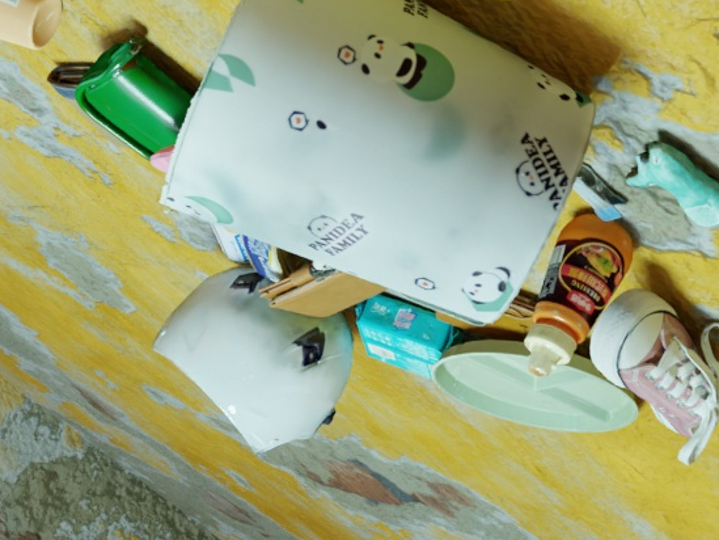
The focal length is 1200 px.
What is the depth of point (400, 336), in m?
1.376
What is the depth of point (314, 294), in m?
1.275
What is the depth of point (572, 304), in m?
0.979
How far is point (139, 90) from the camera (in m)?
1.145
